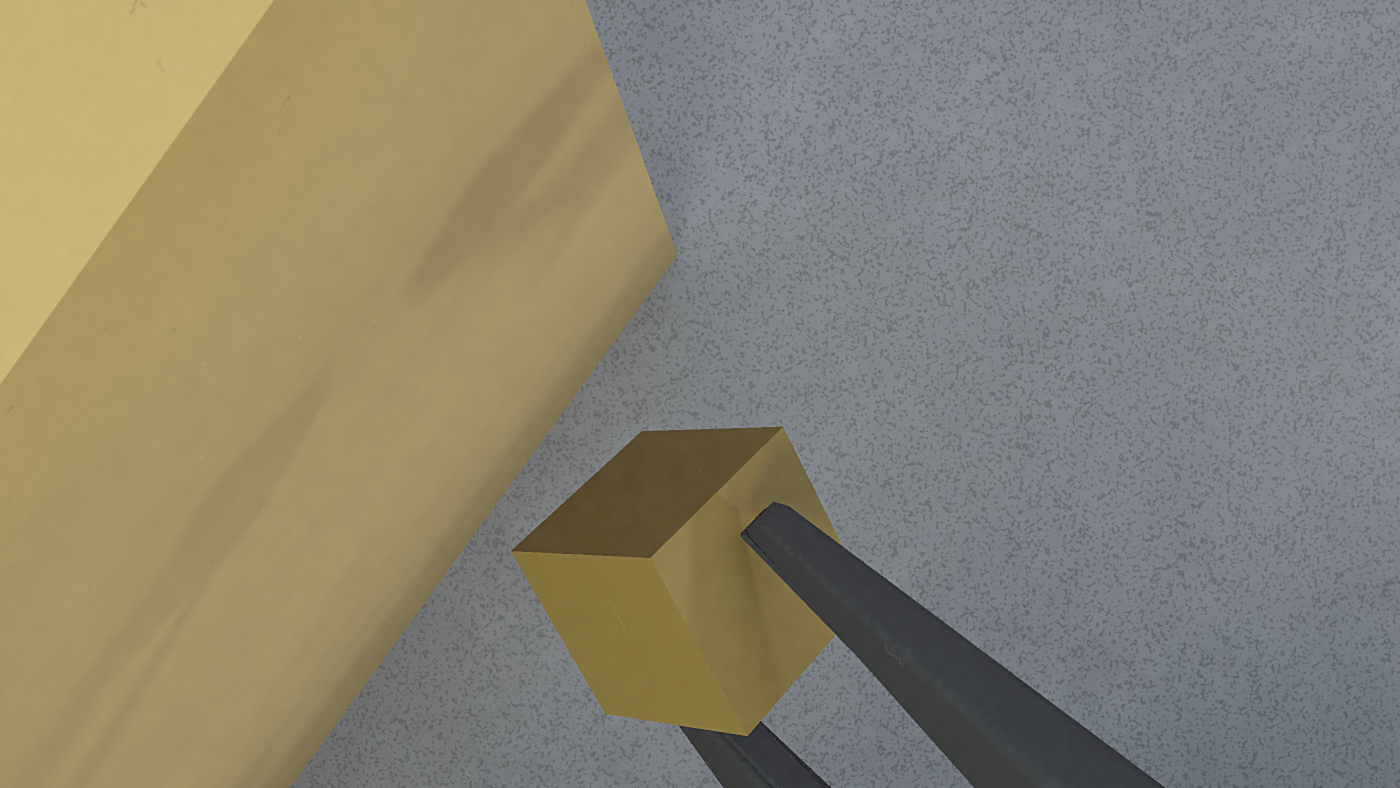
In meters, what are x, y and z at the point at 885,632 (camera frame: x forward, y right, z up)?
(0.220, 0.024, -0.030)

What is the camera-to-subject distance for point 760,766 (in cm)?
26.1

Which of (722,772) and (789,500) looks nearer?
(789,500)

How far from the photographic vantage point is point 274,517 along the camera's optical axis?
31.0 centimetres

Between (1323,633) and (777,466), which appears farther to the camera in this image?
(1323,633)

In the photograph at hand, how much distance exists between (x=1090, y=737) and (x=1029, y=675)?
1048 mm

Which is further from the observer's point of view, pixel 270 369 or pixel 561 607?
pixel 561 607

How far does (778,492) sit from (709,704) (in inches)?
1.19

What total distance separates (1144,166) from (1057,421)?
7.48 inches

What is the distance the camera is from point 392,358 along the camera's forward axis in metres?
0.313

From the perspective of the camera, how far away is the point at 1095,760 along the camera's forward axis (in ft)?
0.712

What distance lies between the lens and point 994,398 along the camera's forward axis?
4.035ft

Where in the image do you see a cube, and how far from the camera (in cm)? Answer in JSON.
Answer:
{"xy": [680, 578], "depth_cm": 22.5}

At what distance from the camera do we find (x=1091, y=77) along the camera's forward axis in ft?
4.004

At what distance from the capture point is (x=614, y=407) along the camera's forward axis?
123.0cm

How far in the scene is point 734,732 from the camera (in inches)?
9.22

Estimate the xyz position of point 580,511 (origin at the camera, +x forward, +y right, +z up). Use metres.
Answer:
(0.245, -0.017, -0.017)

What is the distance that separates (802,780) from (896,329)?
3.211 feet
